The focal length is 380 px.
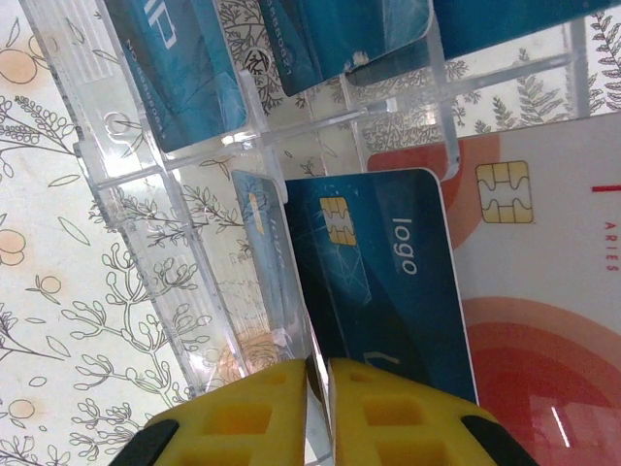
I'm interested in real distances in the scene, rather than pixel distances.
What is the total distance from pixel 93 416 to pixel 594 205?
186 mm

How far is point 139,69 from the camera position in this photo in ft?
0.32

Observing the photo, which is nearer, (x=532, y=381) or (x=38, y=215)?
(x=532, y=381)

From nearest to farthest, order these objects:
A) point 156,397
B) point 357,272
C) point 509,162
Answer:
1. point 509,162
2. point 357,272
3. point 156,397

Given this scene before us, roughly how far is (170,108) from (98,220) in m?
0.07

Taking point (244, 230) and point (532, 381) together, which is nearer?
point (532, 381)

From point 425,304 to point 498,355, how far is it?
1.9 centimetres

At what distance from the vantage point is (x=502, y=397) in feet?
0.25

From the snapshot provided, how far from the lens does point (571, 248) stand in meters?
0.06

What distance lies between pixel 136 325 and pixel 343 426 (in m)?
0.12

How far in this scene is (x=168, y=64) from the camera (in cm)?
8.7

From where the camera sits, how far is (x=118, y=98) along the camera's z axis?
0.13m

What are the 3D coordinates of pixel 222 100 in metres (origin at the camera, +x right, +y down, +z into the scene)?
(-0.019, -0.027, 0.078)

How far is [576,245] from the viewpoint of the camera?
0.196 feet

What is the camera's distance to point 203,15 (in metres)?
0.07

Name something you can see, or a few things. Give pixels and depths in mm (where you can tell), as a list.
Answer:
- white-and-red card (543, 291): 66 mm
- edge-on card (267, 262)

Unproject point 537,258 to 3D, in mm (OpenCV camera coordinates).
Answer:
(38, 4, 64)

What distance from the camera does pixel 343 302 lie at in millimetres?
91
